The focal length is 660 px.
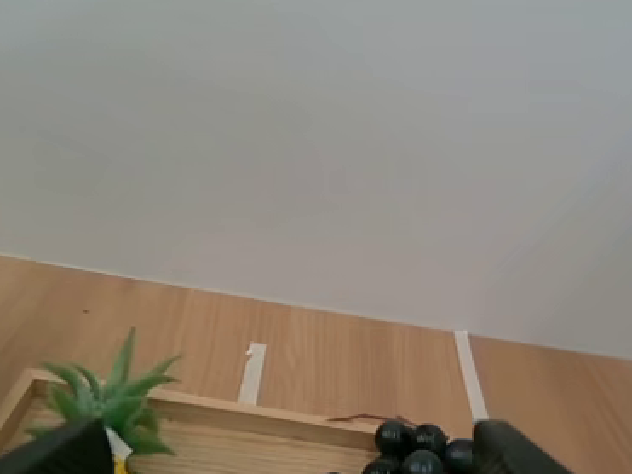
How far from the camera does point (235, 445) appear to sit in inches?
15.38

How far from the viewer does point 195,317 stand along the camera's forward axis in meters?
0.511

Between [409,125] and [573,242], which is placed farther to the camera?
[573,242]

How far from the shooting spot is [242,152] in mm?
488

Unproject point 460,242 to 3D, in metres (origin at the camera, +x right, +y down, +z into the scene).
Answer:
(0.114, 0.005, 0.515)

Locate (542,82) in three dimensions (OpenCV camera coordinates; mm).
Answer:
(157, -107, 451)

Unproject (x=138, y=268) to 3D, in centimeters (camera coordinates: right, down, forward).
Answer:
(-14.1, 2.6, 54.1)

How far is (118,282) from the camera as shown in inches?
21.07

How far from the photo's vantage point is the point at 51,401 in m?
0.399

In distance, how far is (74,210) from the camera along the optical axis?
1.703 feet

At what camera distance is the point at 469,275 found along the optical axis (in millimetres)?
528

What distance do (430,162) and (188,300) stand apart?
0.712 ft

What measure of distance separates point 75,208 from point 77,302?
7.2 cm

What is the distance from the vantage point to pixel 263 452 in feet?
1.279

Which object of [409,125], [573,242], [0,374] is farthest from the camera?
[573,242]

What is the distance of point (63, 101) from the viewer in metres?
0.478

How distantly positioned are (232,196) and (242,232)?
3.1cm

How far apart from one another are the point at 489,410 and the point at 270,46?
300mm

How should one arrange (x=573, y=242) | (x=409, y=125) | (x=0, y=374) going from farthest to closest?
(x=573, y=242) → (x=409, y=125) → (x=0, y=374)

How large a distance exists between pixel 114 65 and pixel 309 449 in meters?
0.286

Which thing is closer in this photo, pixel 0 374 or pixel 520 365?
pixel 0 374

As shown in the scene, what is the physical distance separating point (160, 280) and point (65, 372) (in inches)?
7.97

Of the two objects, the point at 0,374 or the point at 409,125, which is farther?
the point at 409,125
